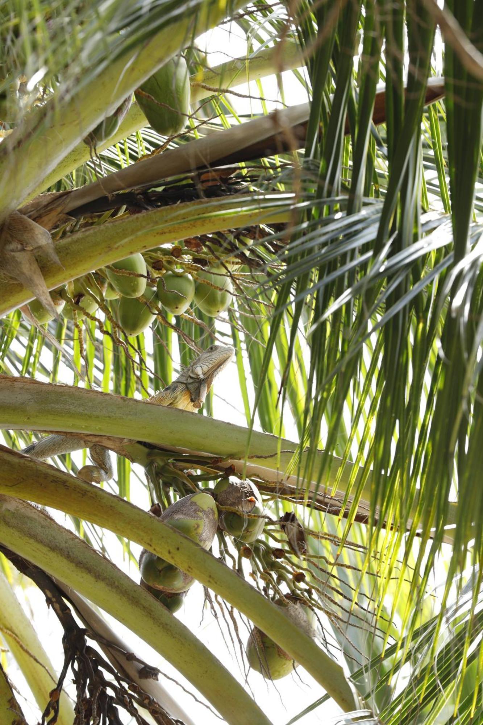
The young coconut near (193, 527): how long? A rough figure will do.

~23 centimeters

